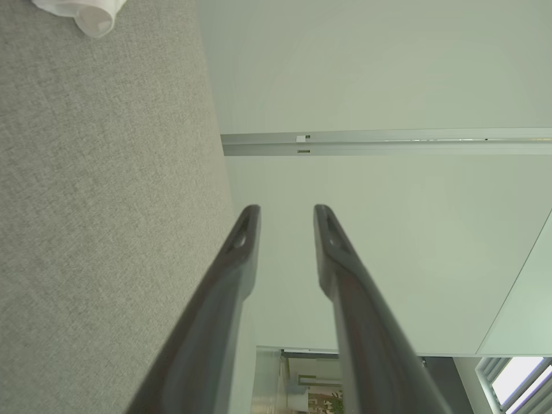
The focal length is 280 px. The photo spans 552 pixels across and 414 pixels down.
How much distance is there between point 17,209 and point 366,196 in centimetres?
80.9

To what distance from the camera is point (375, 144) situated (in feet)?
2.450

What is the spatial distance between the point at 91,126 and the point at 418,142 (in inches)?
29.77

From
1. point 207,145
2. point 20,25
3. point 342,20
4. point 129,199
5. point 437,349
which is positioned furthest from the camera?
point 437,349

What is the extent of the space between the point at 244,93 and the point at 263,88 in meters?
0.050

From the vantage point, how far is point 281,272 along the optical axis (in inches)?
41.40

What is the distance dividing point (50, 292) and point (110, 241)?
47 mm

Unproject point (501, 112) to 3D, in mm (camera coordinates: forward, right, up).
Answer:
(652, 543, 227)

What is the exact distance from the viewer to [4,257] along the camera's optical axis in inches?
4.95

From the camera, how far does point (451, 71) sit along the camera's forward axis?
615 mm

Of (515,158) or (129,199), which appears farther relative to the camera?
(515,158)

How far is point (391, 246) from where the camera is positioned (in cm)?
93.3

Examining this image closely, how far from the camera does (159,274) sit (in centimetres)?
24.6

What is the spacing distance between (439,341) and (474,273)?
409mm

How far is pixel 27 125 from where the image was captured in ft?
0.430

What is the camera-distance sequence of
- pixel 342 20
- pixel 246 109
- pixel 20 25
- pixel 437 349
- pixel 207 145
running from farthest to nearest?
pixel 437 349
pixel 246 109
pixel 342 20
pixel 207 145
pixel 20 25

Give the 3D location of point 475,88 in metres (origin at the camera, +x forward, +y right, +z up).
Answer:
(0.627, 0.463, 0.275)

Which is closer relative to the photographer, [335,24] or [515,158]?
[335,24]

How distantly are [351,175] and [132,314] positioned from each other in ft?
2.285

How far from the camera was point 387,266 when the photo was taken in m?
0.984

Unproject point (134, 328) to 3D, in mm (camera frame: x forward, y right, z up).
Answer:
(215, -108, -93)

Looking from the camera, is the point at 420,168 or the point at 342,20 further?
the point at 420,168

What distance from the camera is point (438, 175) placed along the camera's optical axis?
776 millimetres
